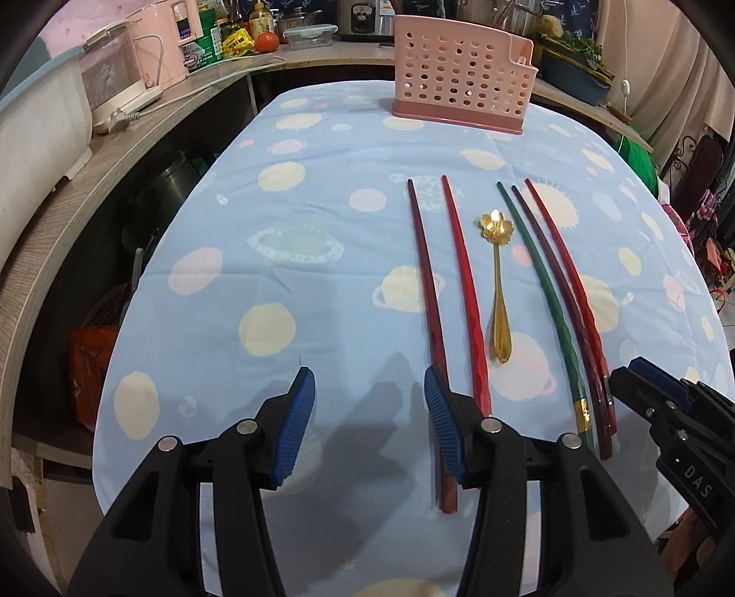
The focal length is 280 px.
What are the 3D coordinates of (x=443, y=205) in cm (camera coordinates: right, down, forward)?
(6.0, -7.3, 21.2)

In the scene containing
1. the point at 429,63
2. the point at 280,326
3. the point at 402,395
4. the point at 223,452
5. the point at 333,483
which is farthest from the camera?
the point at 429,63

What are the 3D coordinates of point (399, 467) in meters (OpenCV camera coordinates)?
(0.015, 0.081, 0.118)

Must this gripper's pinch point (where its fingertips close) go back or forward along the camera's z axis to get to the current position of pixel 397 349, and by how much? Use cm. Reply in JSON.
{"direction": "forward", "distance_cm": 2.0}

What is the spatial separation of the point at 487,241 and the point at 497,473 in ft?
0.559

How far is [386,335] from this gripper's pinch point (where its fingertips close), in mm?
30

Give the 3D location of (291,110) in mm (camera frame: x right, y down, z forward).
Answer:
(-114, -277, 340)

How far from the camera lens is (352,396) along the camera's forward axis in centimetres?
13.7

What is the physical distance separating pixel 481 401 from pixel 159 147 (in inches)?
23.53

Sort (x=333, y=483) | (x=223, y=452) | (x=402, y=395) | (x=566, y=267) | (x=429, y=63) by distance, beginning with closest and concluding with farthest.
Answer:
1. (x=223, y=452)
2. (x=333, y=483)
3. (x=402, y=395)
4. (x=566, y=267)
5. (x=429, y=63)

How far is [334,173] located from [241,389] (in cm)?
19.3

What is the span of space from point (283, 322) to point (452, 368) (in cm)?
9.9

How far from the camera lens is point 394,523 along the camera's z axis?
0.335 feet

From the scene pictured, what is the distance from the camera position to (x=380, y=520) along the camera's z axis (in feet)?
0.339

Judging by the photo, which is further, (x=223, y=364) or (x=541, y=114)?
(x=541, y=114)

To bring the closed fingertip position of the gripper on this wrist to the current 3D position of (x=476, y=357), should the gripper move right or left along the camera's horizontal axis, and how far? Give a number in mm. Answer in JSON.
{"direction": "right", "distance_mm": 59}

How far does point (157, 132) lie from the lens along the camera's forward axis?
8.47 inches

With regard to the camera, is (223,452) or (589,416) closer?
(223,452)

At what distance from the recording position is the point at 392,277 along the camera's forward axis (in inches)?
6.91

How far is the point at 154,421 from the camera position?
123 mm

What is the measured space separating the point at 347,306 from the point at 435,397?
0.079 meters

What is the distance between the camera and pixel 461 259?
180 mm

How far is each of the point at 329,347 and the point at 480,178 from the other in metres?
0.205

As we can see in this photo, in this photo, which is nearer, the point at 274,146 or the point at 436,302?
the point at 436,302

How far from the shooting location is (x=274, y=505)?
0.348 ft

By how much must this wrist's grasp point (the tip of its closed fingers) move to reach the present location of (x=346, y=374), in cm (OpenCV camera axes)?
(-1.1, 0.5, 1.3)

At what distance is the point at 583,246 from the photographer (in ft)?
0.629
